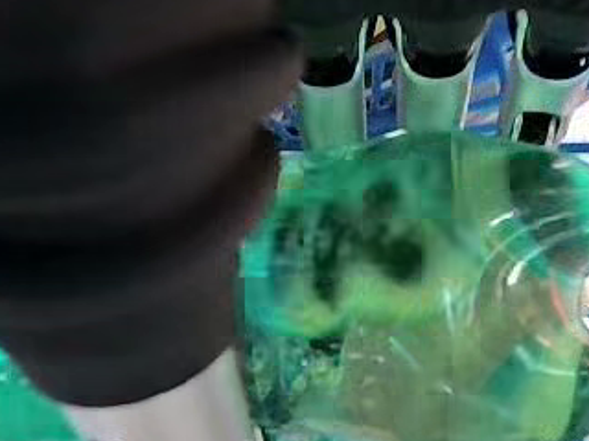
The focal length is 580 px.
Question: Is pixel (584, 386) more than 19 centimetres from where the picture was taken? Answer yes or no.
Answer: No.

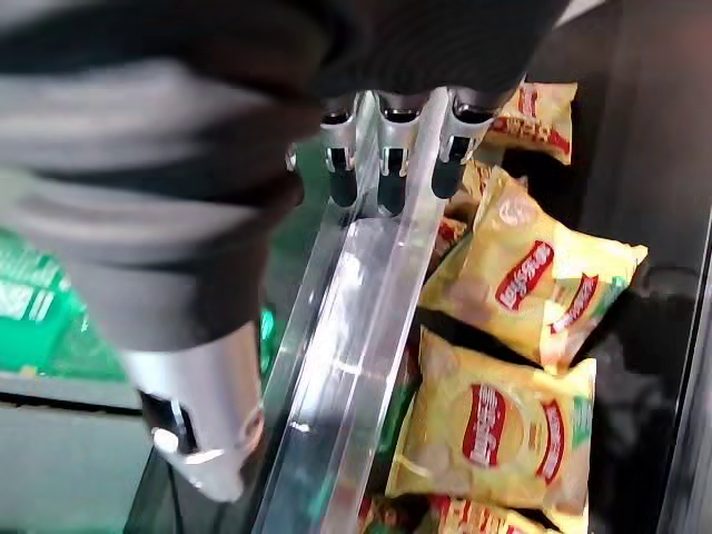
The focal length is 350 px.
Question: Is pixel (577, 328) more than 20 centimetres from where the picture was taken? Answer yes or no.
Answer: Yes.

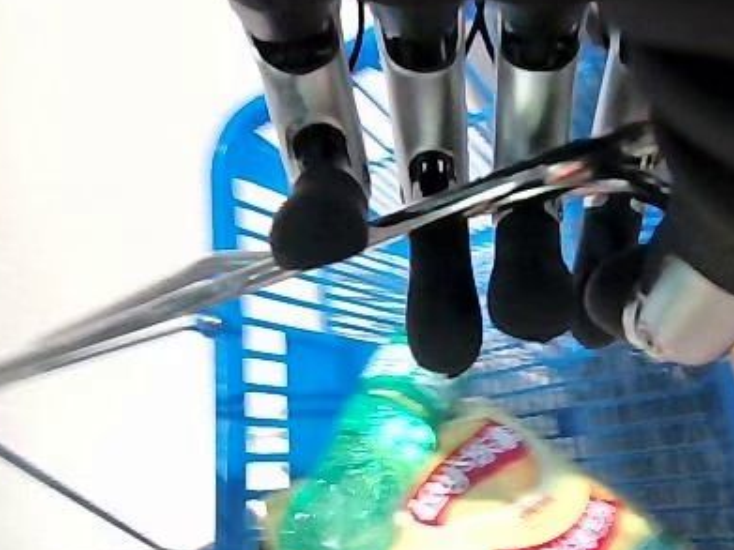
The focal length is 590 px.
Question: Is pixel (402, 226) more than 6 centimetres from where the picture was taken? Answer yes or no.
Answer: Yes.

